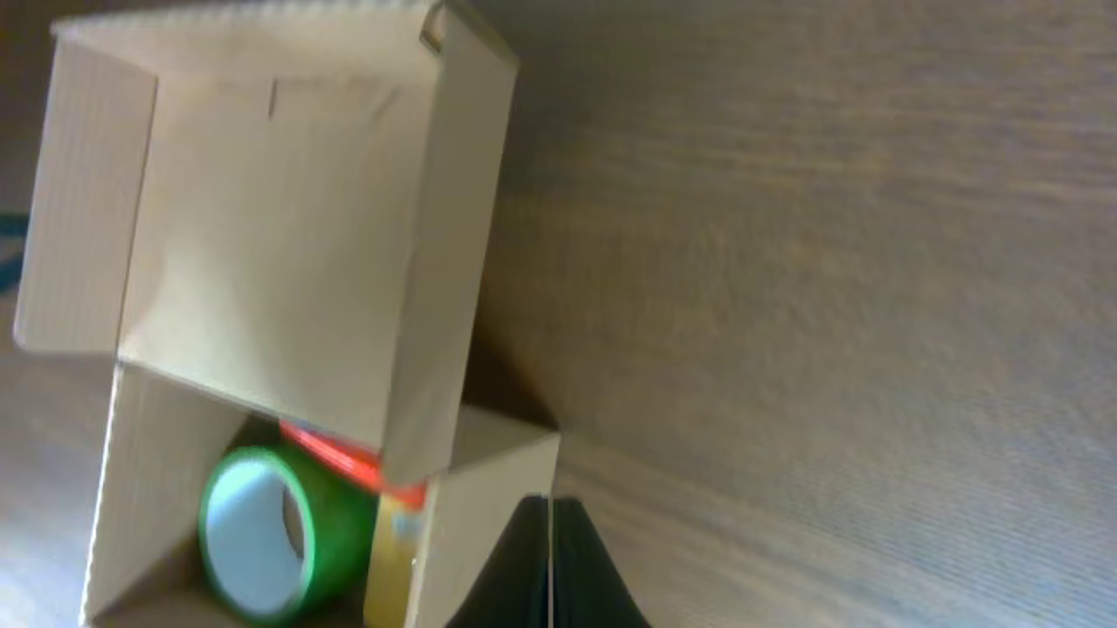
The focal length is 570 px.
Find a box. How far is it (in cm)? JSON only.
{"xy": [273, 133], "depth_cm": 22.6}
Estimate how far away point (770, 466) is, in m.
0.235
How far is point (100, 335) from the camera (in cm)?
25.9
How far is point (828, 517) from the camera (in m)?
0.225
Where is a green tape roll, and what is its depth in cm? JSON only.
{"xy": [269, 583], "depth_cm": 31.7}
